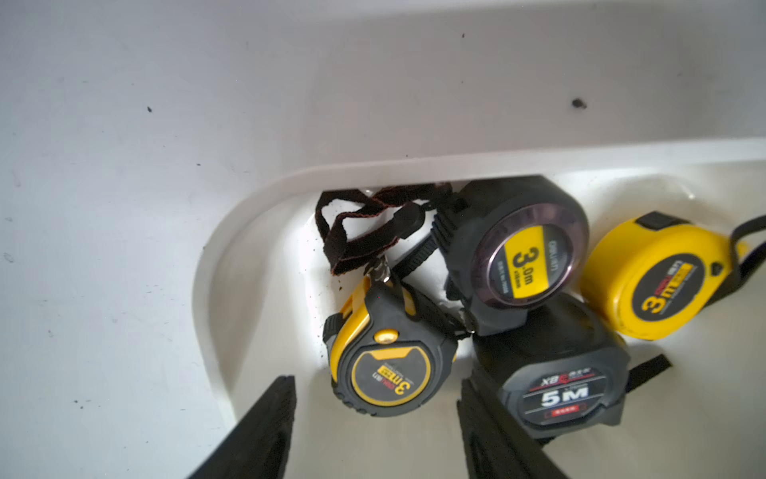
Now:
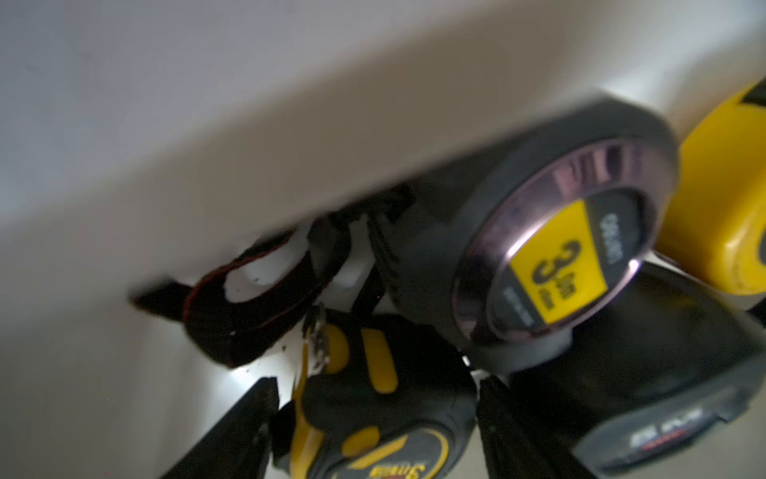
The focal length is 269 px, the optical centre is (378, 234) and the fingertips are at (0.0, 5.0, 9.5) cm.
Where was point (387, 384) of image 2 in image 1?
[410, 310]
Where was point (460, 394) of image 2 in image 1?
[447, 340]
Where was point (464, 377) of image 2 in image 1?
[451, 332]
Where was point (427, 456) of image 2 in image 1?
[414, 378]
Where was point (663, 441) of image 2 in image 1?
[564, 411]
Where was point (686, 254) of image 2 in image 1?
[596, 299]
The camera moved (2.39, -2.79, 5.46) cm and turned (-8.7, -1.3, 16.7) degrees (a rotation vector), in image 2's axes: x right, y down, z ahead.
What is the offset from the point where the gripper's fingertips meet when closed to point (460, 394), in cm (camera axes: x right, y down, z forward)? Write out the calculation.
In image 1: (447, 340)
Lens distortion: small
Without the rotation = (447, 340) rotated by (8.7, 1.3, -16.7) degrees = (471, 272)
Disparity in y = 272 - 394 = -122 px
Pixels from centre = 272 - 234 = 38 px
Depth = (focal length * move down - pixels from centre * move ahead) / disparity = (269 * (-2.79) - 38 * 5.46) / (-122) = (-750.51 - 207.48) / (-122) = -957.99 / (-122) = 7.9 cm
Right of the camera ~ 2.4 cm
Down from the camera ~ 4.4 cm
From the fingertips = (right, down, depth) - fingertips = (2.4, 4.4, 7.9) - (0.0, 5.0, 9.5) = (2.4, -0.6, -1.6) cm
Between the fingers? maybe
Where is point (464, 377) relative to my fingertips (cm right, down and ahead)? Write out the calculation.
In image 1: (451, 332)
Lens distortion: small
Without the rotation = (451, 332) rotated by (8.7, 1.3, -16.7) degrees = (473, 264)
Disparity in y = 264 - 377 = -113 px
Pixels from centre = 264 - 234 = 30 px
Depth = (focal length * move down - pixels from centre * move ahead) / disparity = (269 * (-2.79) - 30 * 5.46) / (-113) = (-750.51 - 163.8) / (-113) = -914.31 / (-113) = 8.1 cm
Right of the camera ~ 2.6 cm
Down from the camera ~ 4.0 cm
From the fingertips = (right, down, depth) - fingertips = (2.6, 4.0, 8.1) - (0.0, 5.0, 9.5) = (2.6, -1.0, -1.4) cm
Between the fingers? maybe
